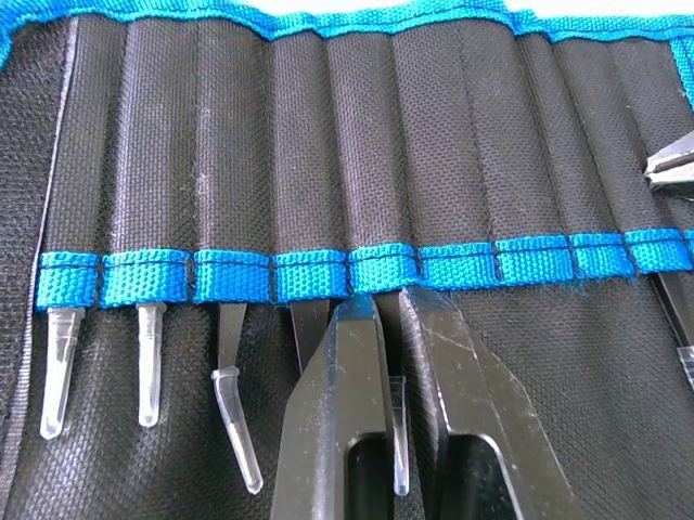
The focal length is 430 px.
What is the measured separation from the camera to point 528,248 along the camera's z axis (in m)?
0.103

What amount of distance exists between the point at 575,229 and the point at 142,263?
0.339 ft

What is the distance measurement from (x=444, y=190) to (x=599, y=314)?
0.162 ft

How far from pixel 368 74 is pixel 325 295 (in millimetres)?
66

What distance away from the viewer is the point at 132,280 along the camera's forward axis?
0.091 m

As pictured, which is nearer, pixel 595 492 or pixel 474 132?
pixel 595 492

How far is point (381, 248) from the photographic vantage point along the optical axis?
101mm

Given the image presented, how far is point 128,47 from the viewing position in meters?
0.111

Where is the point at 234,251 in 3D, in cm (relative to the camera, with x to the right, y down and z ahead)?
(-2.5, -0.2, 9.7)

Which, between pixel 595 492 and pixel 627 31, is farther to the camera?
pixel 627 31

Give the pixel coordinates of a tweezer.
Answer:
(398,449)

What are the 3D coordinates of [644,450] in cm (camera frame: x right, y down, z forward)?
(6.9, 4.5, 9.9)

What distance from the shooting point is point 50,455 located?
0.080 meters

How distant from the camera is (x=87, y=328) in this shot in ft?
0.291

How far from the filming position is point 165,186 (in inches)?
3.89

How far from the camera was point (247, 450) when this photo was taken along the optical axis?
85 millimetres

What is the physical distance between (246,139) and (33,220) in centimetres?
5.1
